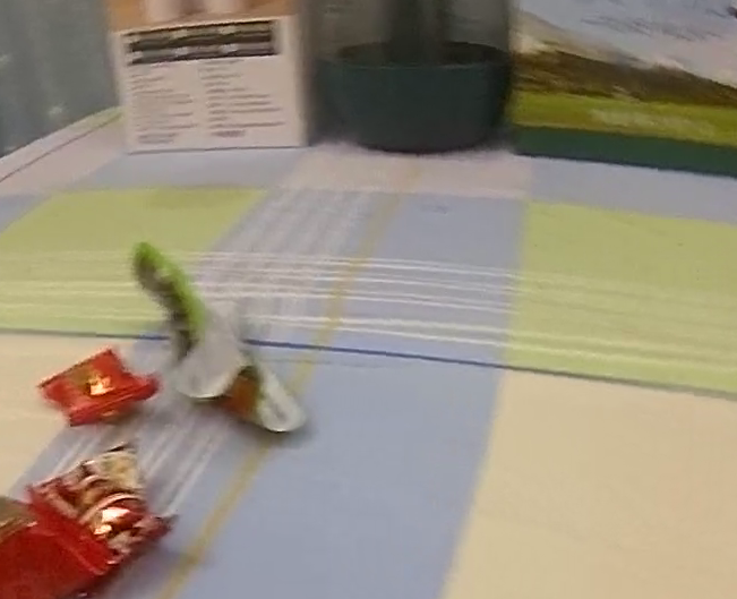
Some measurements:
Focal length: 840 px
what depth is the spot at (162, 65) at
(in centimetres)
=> About 57.4 centimetres.
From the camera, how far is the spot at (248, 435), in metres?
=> It's 0.278 metres away.
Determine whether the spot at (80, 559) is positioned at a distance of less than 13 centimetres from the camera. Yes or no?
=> no
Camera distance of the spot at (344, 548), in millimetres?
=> I'd say 227 millimetres.
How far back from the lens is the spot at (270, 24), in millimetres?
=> About 550 millimetres.
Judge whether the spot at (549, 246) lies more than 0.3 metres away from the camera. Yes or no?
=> yes
